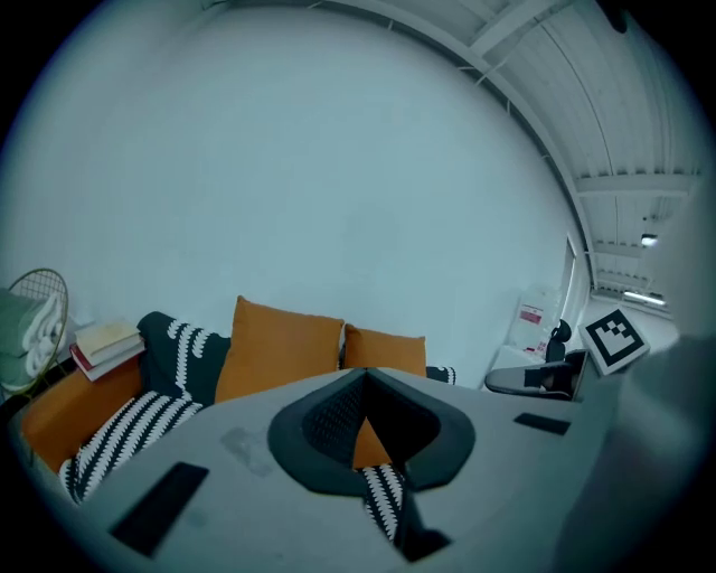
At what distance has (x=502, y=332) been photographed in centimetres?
97.7

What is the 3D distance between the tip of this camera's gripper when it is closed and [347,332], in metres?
0.554

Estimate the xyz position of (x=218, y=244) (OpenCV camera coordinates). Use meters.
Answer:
(-0.500, -0.153, 0.481)

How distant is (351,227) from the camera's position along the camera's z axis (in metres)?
0.604

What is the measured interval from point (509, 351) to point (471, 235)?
33.26 inches

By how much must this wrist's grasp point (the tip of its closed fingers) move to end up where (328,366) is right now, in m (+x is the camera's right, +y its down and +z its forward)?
(-0.118, 0.211, 0.423)

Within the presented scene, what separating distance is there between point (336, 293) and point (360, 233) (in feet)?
0.806

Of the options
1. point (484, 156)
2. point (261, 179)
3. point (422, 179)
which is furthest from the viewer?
point (484, 156)

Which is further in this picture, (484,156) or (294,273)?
(484,156)

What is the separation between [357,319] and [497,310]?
926mm

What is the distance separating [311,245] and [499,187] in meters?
1.163

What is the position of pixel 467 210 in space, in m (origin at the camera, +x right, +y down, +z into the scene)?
(0.538, -0.392, 0.734)

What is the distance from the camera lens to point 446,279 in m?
0.756

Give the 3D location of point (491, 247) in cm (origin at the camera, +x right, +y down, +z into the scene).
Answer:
(75.0, -23.1, 81.8)

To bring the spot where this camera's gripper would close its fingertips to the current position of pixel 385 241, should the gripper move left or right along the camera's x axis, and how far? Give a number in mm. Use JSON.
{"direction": "right", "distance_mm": 87}

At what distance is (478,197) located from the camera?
2.441ft

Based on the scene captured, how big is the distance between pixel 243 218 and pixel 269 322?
371 mm

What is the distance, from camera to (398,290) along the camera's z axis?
696 millimetres

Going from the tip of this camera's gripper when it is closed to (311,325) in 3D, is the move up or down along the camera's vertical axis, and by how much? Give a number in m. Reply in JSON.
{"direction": "down", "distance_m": 0.076}

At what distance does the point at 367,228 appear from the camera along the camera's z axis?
620mm

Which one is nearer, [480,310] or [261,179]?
[261,179]

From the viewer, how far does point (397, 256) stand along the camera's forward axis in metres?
0.671

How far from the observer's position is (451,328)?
2.676 feet

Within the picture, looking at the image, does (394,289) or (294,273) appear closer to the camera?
(294,273)

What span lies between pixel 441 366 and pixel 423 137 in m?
1.179

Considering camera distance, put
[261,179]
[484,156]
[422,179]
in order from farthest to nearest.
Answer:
[484,156]
[422,179]
[261,179]

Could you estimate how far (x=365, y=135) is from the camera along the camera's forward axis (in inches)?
21.75
